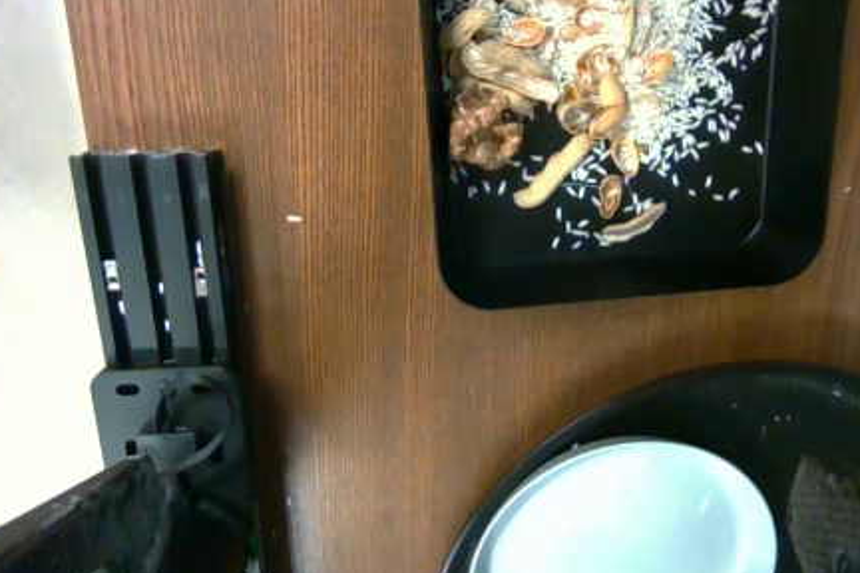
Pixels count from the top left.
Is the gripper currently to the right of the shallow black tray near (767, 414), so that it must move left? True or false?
False
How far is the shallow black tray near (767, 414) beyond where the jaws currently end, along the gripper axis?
22.9 cm
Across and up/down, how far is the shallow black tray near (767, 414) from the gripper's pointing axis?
16.7 cm to the right; 17.5 cm down
